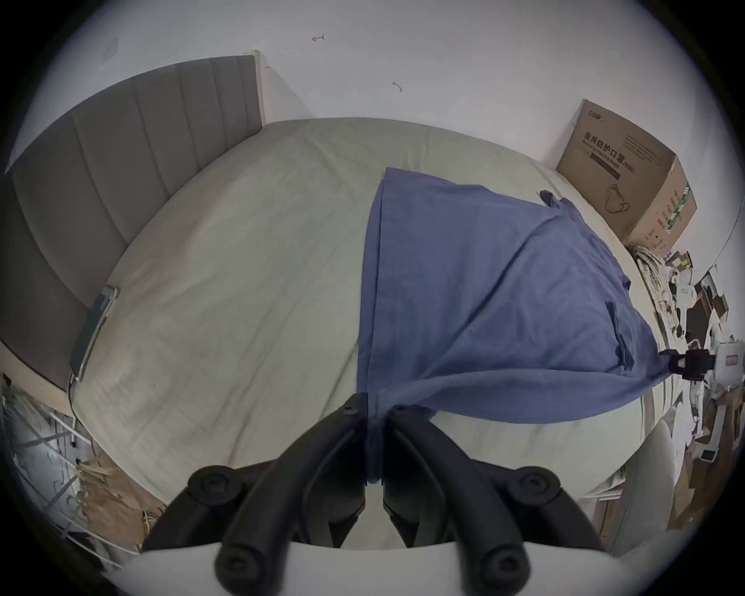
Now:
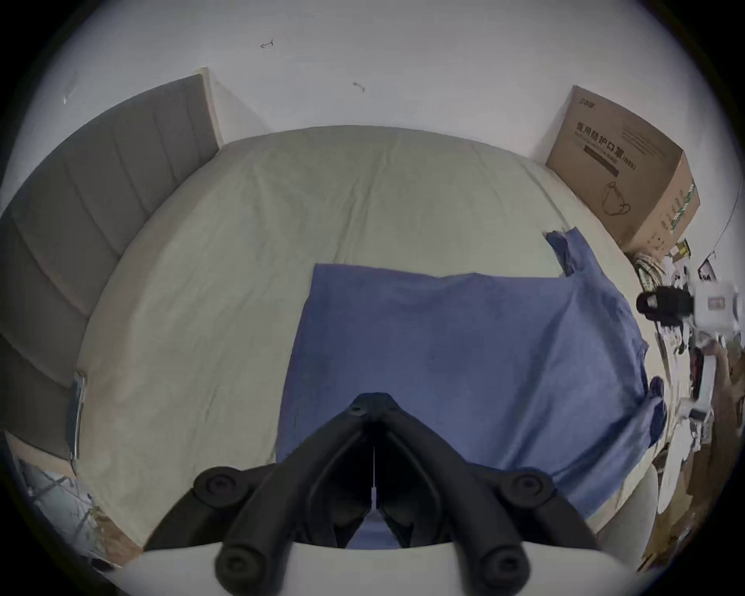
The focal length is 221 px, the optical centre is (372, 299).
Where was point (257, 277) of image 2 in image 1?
[338, 201]
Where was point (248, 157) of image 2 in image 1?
[299, 132]
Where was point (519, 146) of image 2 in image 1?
[533, 151]
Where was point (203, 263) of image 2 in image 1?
[281, 192]
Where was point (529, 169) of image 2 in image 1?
[541, 169]
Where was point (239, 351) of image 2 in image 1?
[329, 244]
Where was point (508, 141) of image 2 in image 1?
[523, 145]
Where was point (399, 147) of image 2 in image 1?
[434, 139]
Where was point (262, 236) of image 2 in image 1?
[336, 179]
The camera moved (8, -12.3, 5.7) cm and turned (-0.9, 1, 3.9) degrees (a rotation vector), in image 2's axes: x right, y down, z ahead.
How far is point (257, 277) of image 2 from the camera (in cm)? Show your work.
In image 1: (338, 201)
Lens distortion: too large to triangulate
Depth by eye ≈ 25.7 cm
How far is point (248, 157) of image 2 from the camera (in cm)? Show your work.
In image 1: (299, 132)
Lens distortion: too large to triangulate
Depth by eye ≈ 50.3 cm
